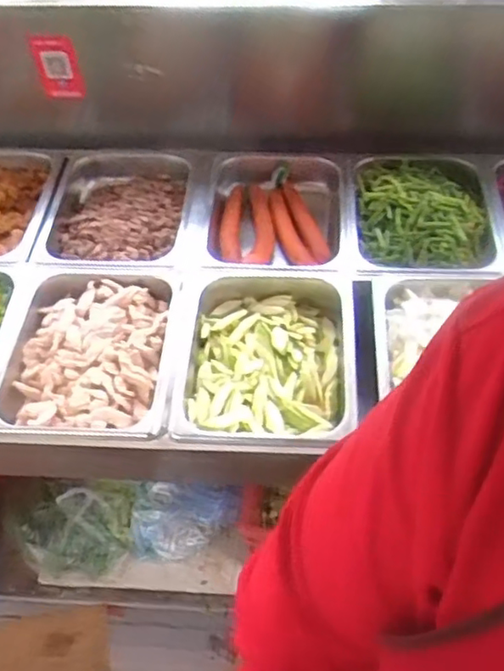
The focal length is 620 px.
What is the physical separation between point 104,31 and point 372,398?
819 millimetres

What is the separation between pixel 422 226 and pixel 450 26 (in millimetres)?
372

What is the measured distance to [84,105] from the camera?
1.310m

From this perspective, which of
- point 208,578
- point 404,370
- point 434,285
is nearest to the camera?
point 404,370

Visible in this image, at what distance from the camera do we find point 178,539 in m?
1.393

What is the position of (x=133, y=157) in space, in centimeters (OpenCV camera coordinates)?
(-24.5, -36.9, 131.3)

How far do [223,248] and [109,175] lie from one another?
1.162ft

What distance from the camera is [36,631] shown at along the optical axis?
1385 millimetres

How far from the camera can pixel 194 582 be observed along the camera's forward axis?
1425 mm

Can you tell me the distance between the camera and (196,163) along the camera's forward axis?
1.268 m

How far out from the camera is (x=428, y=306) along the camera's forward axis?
3.350 ft

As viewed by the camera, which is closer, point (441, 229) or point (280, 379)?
point (280, 379)

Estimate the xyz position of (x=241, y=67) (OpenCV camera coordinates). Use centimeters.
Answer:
(-1.9, -50.6, 119.7)

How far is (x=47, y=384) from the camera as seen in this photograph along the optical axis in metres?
0.977

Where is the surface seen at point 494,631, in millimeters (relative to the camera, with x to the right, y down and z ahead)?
(88, 108, 221)

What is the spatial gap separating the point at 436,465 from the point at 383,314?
818 millimetres

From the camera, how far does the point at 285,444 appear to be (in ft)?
2.836

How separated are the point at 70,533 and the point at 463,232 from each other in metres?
1.064

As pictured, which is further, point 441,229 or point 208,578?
point 208,578

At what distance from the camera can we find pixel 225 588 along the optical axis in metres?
1.421

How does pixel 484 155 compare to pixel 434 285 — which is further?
pixel 484 155

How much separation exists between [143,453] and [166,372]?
0.133 m

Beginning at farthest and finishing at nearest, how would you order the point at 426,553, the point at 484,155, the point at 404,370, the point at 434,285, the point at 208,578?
1. the point at 208,578
2. the point at 484,155
3. the point at 434,285
4. the point at 404,370
5. the point at 426,553
